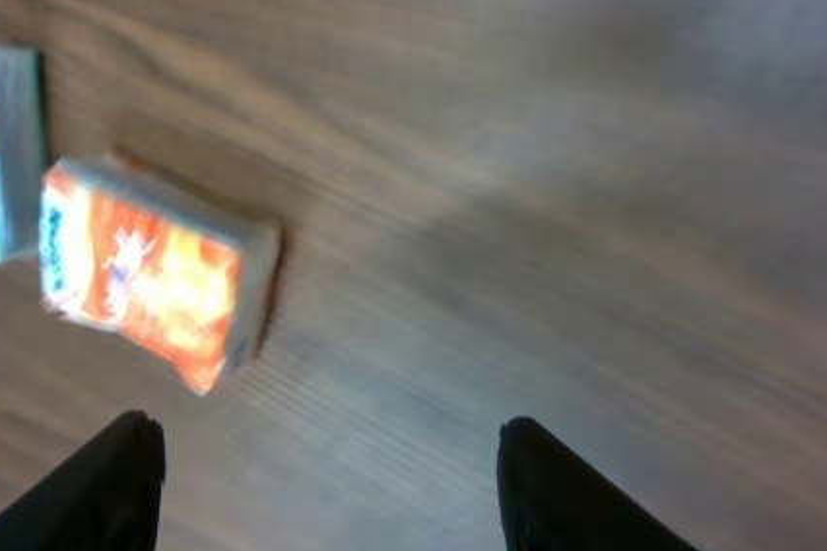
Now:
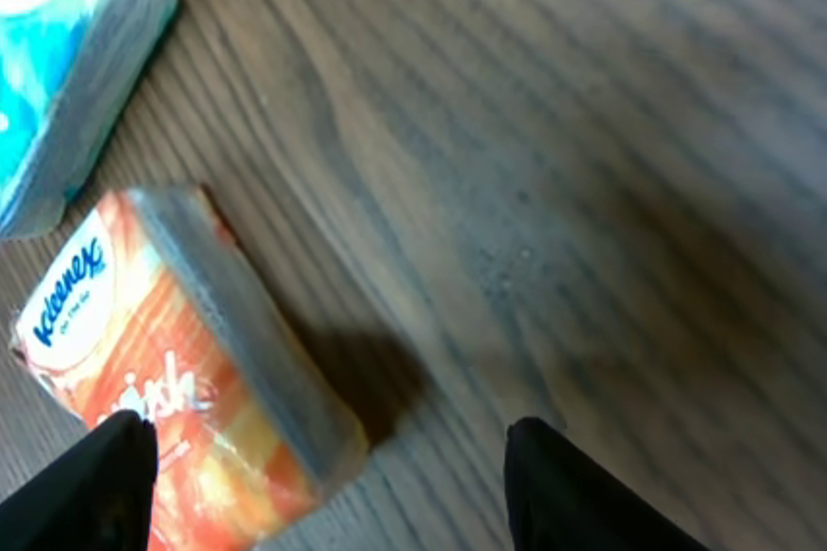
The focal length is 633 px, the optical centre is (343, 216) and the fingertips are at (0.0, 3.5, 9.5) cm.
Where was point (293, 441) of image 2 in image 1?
[209, 234]
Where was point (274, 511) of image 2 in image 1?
[225, 279]
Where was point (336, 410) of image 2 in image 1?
[245, 215]
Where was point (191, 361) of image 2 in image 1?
[130, 229]
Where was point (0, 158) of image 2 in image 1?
out of view
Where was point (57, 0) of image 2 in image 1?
out of view
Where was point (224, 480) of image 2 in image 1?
[186, 283]
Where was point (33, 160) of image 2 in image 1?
[0, 188]
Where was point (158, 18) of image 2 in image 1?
[27, 69]
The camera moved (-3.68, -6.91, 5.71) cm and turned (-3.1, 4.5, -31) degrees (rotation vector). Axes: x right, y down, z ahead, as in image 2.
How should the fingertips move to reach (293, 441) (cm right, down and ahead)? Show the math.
Match in image 1: (209, 234)
Lens distortion: small
Corrected for the turn = (209, 234) rotated by (3.1, -4.5, 31) degrees = (177, 115)
Shift in y = 115 - 441 = -326 px
Pixels from centre = 115 - 216 = -101 px
Depth = (focal length * move down - pixels from centre * move ahead) / shift = (633 * (-6.91) - (-101) * 5.71) / (-326) = (-4374.03 - (-576.71)) / (-326) = -3797.32 / (-326) = 11.6 cm
Right of the camera = (x - centre x) * depth / focal length = (293 - 343) * 11.6 / 633 = -0.9 cm
Down from the camera = (y - centre y) * depth / focal length = (441 - 216) * 11.6 / 633 = 4.1 cm
From the fingertips = (right, down, depth) - fingertips = (-0.9, 4.1, 11.6) - (0.0, 3.5, 9.5) = (-0.9, 0.6, 2.1) cm
Between the fingers? no
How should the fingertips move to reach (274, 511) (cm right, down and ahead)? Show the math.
Match in image 1: (225, 279)
Lens distortion: small
Corrected for the turn = (225, 279) rotated by (3.1, -4.5, 31) degrees = (168, 163)
Shift in y = 163 - 511 = -348 px
Pixels from centre = 163 - 216 = -53 px
Depth = (focal length * move down - pixels from centre * move ahead) / shift = (633 * (-6.91) - (-53) * 5.71) / (-348) = (-4374.03 - (-302.63)) / (-348) = -4071.4 / (-348) = 11.7 cm
Right of the camera = (x - centre x) * depth / focal length = (274 - 343) * 11.7 / 633 = -1.3 cm
Down from the camera = (y - centre y) * depth / focal length = (511 - 216) * 11.7 / 633 = 5.5 cm
From the fingertips = (right, down, depth) - fingertips = (-1.3, 5.5, 11.7) - (0.0, 3.5, 9.5) = (-1.3, 2.0, 2.2) cm
Between the fingers? no
